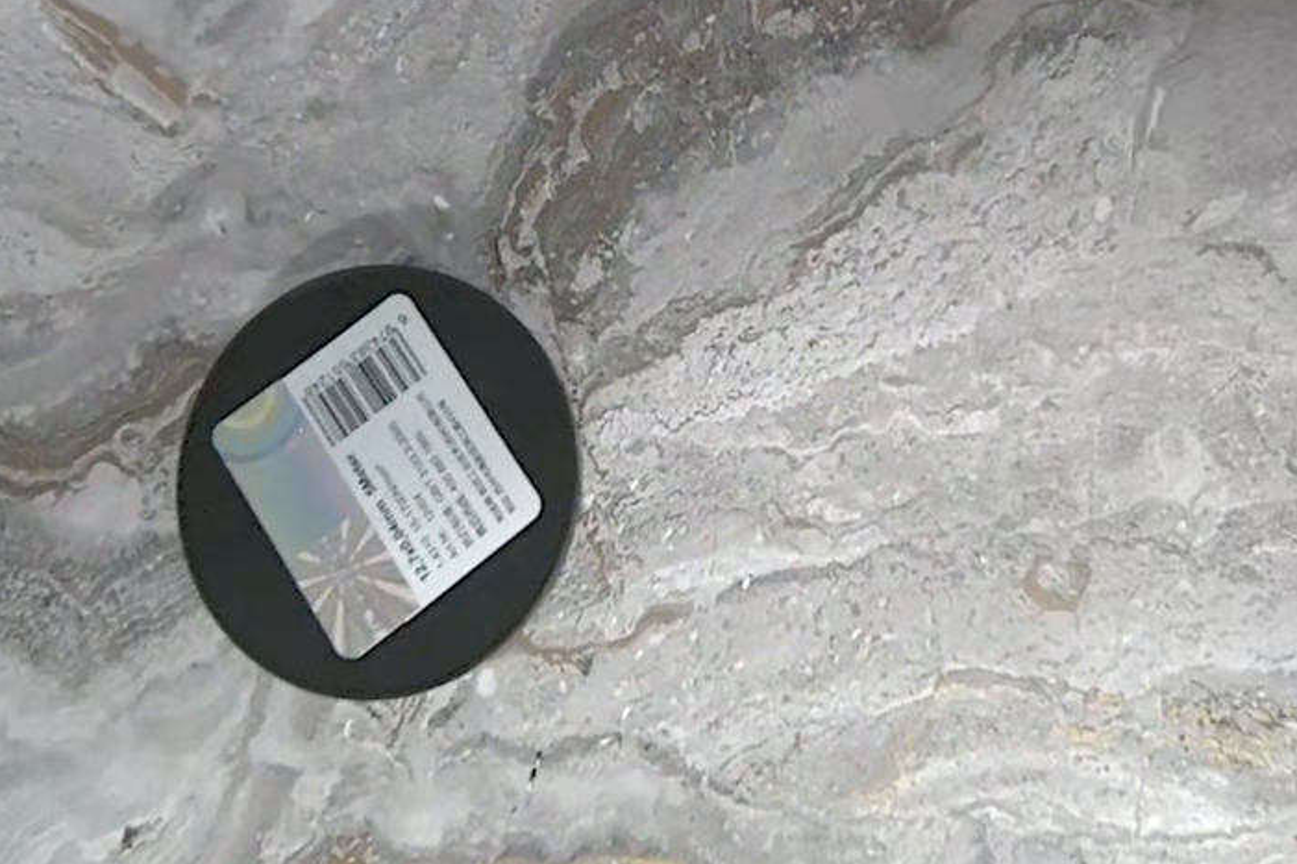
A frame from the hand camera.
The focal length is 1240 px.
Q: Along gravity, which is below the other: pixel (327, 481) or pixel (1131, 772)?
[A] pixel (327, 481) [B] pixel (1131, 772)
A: [B] pixel (1131, 772)
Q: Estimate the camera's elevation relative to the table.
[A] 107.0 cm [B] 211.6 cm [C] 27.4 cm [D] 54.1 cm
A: [C] 27.4 cm
